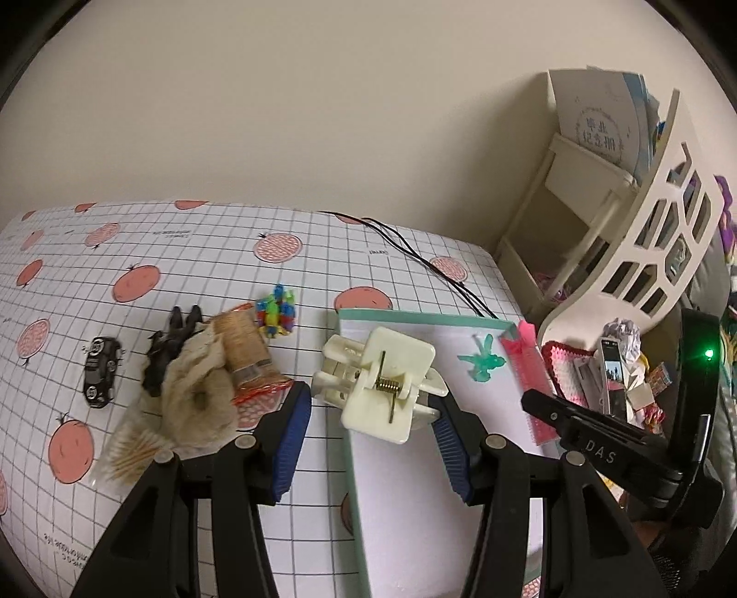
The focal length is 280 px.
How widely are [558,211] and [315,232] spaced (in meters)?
0.523

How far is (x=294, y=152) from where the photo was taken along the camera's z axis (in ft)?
1.393

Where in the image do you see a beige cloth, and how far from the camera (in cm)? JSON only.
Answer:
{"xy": [199, 396], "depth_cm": 18.9}

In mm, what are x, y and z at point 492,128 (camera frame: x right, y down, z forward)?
(228, -345, 397)

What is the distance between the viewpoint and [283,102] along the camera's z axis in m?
0.353

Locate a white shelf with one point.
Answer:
[645,240]

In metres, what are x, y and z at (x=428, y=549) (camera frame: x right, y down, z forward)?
(0.048, 0.186, 0.165)

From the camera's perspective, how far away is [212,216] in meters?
0.377

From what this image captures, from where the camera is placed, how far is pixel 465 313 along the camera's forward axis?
14.40 inches

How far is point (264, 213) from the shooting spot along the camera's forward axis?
0.407 metres

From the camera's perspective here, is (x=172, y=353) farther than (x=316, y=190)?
No

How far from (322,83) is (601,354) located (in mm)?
603

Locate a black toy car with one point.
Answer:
(98, 370)

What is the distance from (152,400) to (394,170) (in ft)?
1.640

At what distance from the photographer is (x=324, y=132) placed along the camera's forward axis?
1.326 feet

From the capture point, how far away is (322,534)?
0.162 meters

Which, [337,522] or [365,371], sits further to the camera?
[337,522]

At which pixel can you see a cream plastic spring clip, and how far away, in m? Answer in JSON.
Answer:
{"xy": [386, 382], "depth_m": 0.091}

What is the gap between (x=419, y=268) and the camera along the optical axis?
0.406m

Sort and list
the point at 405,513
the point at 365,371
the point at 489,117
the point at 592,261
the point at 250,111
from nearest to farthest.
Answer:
the point at 365,371, the point at 405,513, the point at 250,111, the point at 489,117, the point at 592,261

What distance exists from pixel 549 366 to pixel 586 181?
314 mm
